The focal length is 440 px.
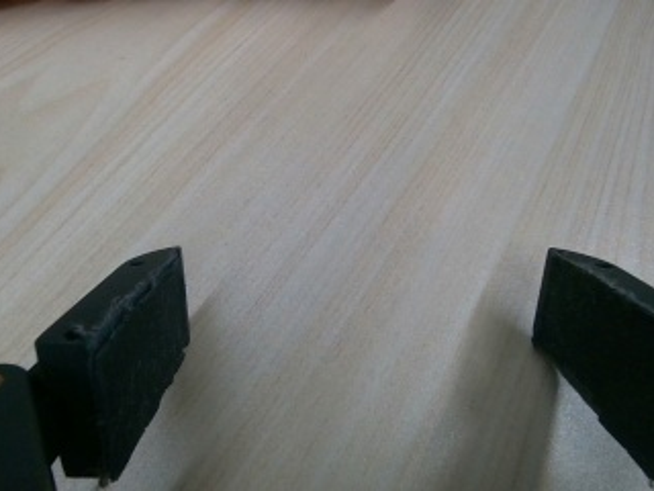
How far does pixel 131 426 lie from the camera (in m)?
0.070

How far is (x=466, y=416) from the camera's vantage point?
0.315 feet

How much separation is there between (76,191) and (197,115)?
0.134ft

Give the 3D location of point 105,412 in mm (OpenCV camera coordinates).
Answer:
(-32, 24, 63)

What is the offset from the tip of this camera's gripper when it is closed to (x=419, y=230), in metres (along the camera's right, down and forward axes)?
(0.015, -0.010, 0.005)

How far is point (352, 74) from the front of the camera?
14.4 cm

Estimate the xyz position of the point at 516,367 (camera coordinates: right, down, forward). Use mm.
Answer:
(43, 28, 101)

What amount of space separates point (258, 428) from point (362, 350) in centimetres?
2.8

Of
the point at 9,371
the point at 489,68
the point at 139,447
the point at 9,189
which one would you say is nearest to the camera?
the point at 9,371

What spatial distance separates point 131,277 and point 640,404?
8.3 centimetres

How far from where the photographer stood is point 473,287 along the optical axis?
11.0 centimetres

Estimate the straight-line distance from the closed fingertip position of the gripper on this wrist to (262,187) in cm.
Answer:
3.7

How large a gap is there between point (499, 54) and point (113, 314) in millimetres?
144

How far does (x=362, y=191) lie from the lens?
123mm

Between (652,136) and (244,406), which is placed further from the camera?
(652,136)

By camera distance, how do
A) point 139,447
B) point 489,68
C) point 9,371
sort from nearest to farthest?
point 9,371
point 139,447
point 489,68

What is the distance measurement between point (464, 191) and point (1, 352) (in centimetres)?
12.3

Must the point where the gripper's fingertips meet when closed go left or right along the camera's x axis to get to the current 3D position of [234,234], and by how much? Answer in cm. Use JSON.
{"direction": "left", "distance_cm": 3.4}

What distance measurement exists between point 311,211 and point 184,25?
9.0 cm

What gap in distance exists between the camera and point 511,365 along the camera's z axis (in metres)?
0.101

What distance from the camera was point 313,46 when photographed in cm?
15.0

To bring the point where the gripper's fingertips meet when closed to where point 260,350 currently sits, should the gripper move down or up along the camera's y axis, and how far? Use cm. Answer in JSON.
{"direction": "down", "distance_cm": 1.8}

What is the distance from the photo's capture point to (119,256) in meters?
0.112

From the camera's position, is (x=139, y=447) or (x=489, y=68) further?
(x=489, y=68)

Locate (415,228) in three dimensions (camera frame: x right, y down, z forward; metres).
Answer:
(0.023, -0.005, 0.117)

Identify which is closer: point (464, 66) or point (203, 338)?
point (203, 338)

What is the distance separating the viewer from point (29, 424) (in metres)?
0.052
